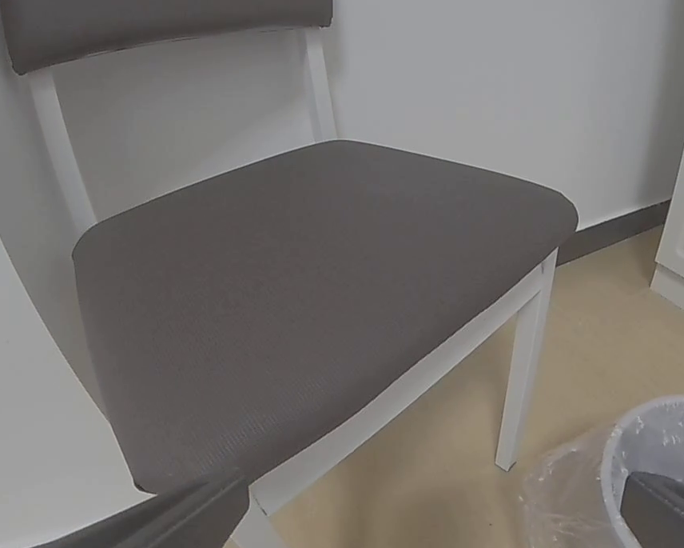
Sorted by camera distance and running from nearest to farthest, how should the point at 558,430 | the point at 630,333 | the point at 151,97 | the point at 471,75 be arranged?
the point at 151,97, the point at 558,430, the point at 471,75, the point at 630,333

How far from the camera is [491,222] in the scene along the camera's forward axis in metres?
0.30

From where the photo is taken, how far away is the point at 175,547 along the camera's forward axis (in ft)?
0.23

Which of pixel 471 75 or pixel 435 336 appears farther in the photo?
pixel 471 75

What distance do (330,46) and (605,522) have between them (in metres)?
0.68

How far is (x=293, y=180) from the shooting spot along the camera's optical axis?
44.0 centimetres

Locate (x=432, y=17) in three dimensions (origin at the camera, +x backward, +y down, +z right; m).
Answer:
(-0.591, -0.416, 0.131)

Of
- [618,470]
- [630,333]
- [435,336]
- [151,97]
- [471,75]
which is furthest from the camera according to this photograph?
[630,333]

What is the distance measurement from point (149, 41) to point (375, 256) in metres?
0.35

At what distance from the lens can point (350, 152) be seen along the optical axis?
50.0cm

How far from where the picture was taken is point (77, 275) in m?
0.34

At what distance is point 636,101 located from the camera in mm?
817

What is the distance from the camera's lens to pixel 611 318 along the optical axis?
0.79m

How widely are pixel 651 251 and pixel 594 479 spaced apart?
3.258 feet

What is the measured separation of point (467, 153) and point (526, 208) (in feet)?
1.53

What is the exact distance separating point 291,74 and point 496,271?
0.45 meters

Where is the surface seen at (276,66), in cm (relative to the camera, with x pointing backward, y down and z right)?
(-55.4, -29.0, -10.1)

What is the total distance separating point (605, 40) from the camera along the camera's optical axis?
2.304 ft

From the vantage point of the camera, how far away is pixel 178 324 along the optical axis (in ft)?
0.82

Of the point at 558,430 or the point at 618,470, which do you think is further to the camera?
the point at 558,430

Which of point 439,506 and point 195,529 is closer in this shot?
point 195,529

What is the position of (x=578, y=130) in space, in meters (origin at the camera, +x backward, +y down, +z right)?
(-0.804, -0.332, 0.524)

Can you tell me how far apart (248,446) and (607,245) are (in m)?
1.19
